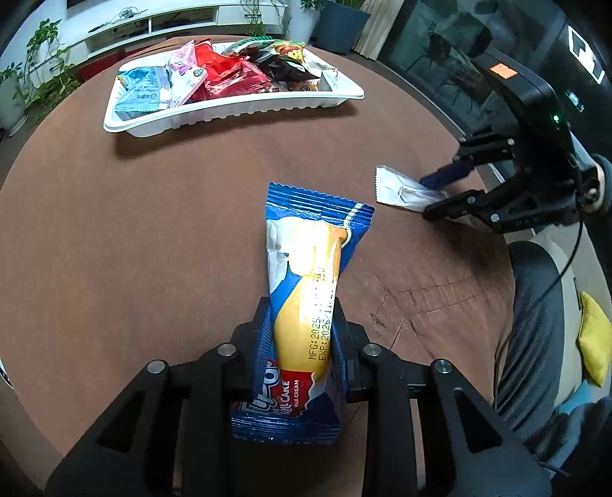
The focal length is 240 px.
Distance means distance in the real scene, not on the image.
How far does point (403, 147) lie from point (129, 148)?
274 millimetres

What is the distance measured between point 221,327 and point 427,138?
0.327 metres

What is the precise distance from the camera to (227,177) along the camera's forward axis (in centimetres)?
15.4

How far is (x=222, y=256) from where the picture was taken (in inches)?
5.02

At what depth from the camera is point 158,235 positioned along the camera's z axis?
12.3 centimetres

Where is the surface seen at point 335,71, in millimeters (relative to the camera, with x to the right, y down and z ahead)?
(42, -209, 225)

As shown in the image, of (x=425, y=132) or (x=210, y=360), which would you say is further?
(x=425, y=132)

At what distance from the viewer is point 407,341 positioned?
0.427 ft

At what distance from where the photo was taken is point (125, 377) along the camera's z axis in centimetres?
8.2

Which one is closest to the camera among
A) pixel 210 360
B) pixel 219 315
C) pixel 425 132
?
pixel 210 360

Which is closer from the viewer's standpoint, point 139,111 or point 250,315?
point 250,315

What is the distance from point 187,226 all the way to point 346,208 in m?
0.092

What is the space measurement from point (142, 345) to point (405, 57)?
314.0 cm

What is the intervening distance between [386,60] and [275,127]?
116.93 inches

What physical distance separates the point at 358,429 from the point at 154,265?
5.76 inches

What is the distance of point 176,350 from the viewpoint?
98mm

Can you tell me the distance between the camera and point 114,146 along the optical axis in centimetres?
14.3

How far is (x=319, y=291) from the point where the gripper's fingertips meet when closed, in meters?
0.033

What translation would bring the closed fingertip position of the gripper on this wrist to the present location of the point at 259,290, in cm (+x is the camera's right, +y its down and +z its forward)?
(-2.2, -1.1, -0.6)

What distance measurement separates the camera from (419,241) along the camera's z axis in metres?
0.171

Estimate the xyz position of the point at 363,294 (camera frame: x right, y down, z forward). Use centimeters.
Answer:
(3.9, 2.9, 13.8)

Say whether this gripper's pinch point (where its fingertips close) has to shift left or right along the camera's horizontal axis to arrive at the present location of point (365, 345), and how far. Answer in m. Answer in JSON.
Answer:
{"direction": "right", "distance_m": 0.026}

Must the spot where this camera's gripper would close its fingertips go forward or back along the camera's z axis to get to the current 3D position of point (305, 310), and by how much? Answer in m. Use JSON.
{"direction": "back", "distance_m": 0.030}

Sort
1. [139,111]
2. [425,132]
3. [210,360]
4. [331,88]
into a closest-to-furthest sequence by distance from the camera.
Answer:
[210,360]
[139,111]
[331,88]
[425,132]

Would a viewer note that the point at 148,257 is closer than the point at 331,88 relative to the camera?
Yes

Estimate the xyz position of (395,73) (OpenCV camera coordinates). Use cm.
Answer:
(110.2, -199.3, 202.5)

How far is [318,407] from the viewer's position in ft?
0.299
